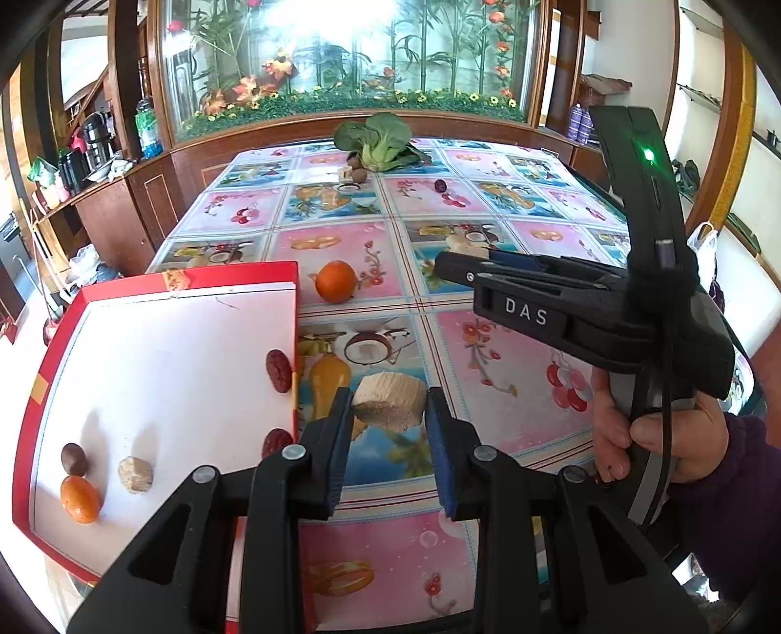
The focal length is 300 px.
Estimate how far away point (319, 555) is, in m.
0.119
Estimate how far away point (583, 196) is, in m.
0.477
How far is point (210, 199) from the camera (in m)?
0.383
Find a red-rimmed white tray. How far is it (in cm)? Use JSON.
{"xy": [155, 375], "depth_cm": 17.5}
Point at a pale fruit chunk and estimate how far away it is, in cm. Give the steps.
Pixel: (389, 401)
Edge pixels: (355, 392), (423, 408)
Size in pixels = √((423 - 355)² + (408 - 392)²) = 70 px
Physical size ≈ 2.6 cm
Depth = focal length × physical size / size in pixels = 300 × 2.6 / 70 = 11.1 cm
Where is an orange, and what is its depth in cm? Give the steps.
Pixel: (335, 283)
Edge pixels: (322, 297), (351, 268)
Size in pixels = √((351 - 322)² + (297 - 268)²) = 41 px
Physical size ≈ 3.3 cm
Depth = focal length × physical size / size in pixels = 300 × 3.3 / 41 = 24.1 cm
